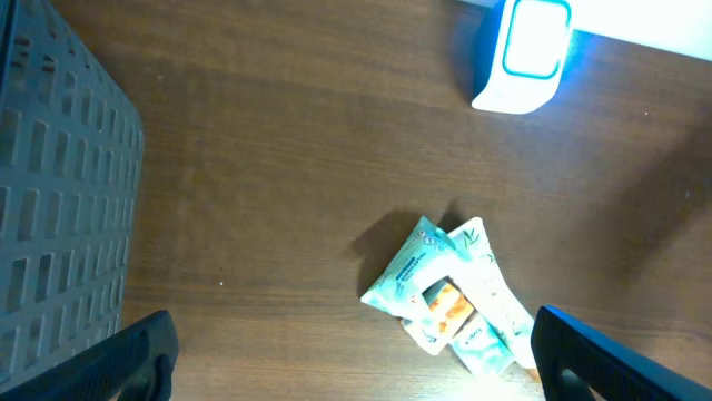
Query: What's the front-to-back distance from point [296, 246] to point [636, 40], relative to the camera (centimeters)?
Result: Relative to the camera, point [636, 40] is deeper than point [296, 246] by 9.8 cm.
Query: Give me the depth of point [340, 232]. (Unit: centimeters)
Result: The z-distance from the camera to point [340, 232] is 43.6 cm.
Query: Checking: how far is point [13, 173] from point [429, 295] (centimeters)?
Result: Point [13, 173] and point [429, 295] sit about 37.6 cm from each other.
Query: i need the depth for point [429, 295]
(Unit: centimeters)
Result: The estimated depth of point [429, 295] from the camera is 42.4 cm.
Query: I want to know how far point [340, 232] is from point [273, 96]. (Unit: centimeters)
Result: Point [340, 232] and point [273, 96] sit about 18.1 cm from each other.
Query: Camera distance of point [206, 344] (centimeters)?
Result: From where the picture was taken, point [206, 344] is about 40.2 cm away.
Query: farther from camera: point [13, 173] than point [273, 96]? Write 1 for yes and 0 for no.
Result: 0
